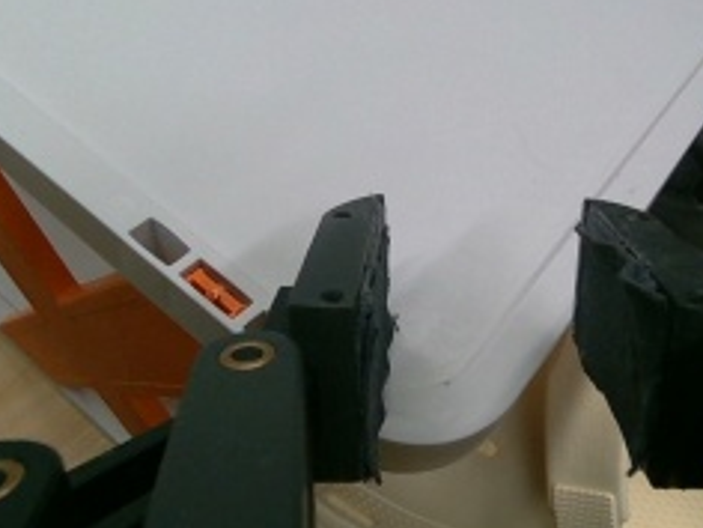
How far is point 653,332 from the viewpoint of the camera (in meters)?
0.07

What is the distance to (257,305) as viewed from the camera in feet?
0.32

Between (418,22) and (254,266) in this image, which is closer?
(254,266)

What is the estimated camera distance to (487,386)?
102 mm

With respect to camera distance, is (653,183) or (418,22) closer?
(653,183)

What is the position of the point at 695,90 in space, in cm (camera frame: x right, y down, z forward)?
(9.1, -4.6, 16.1)

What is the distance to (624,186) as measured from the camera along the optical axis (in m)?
0.13

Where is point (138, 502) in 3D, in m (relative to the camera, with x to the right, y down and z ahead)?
(-0.022, 0.025, 0.071)

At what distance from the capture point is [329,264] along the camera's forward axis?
0.08 m

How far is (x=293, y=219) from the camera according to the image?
0.12 metres

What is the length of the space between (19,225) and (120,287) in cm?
4.3

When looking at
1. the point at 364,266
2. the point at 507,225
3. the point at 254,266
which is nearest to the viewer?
the point at 364,266

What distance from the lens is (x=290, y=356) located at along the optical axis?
7.2 centimetres

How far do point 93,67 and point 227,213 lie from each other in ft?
0.17

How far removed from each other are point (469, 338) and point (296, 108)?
67 millimetres

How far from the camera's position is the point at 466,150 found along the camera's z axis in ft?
0.46

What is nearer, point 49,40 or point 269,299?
point 269,299

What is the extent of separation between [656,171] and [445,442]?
0.09m

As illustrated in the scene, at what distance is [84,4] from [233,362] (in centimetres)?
11.7

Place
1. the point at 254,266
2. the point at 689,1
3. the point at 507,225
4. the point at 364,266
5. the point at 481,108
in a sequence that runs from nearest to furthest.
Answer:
the point at 364,266 → the point at 254,266 → the point at 507,225 → the point at 481,108 → the point at 689,1

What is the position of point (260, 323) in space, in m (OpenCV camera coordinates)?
(-0.013, 0.009, 0.098)

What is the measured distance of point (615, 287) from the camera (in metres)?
0.08

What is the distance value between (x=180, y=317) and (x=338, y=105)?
0.06 meters
